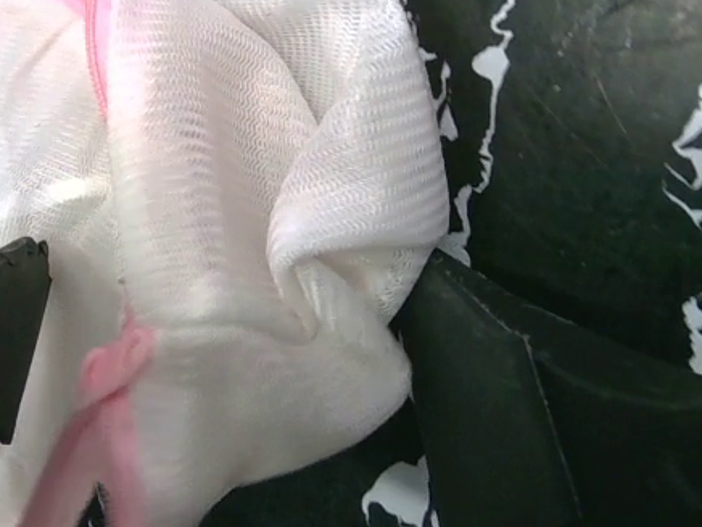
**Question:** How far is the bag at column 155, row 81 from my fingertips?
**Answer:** Approx. 42 mm.

